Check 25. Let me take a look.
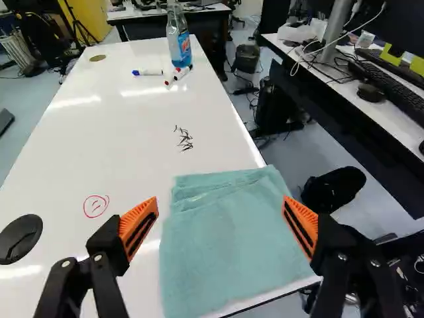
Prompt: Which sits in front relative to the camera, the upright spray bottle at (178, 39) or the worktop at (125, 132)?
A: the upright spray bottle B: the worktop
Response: B

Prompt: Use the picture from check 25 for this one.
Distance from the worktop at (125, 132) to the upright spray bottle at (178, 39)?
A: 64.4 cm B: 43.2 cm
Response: B

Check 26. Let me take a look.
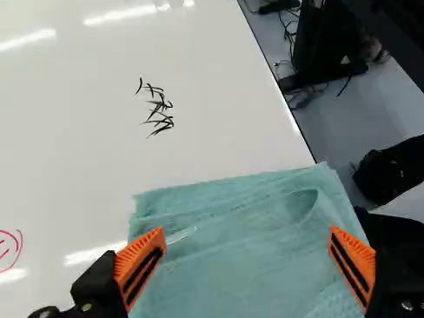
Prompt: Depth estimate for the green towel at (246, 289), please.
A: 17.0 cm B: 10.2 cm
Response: A

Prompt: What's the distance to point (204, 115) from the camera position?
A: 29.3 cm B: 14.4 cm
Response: A

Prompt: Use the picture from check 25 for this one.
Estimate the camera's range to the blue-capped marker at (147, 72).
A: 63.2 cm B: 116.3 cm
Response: A

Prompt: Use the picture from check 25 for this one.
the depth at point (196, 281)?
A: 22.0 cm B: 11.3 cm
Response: A

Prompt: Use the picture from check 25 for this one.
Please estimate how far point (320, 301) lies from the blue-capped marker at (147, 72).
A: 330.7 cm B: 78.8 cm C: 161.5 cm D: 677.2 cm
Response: B

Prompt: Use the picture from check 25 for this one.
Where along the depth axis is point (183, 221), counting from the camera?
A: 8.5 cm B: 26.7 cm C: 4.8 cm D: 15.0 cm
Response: B

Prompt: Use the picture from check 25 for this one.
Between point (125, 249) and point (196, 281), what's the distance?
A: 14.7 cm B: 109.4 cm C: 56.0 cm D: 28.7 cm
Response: A

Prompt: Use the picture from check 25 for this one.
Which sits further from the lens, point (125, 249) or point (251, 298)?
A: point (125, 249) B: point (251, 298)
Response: B

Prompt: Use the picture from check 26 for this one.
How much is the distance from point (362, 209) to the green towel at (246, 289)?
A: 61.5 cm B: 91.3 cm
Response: B

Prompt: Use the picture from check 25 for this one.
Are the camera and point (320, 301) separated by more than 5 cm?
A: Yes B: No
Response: A

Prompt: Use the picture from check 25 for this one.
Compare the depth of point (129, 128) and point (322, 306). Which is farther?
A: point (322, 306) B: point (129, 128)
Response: B

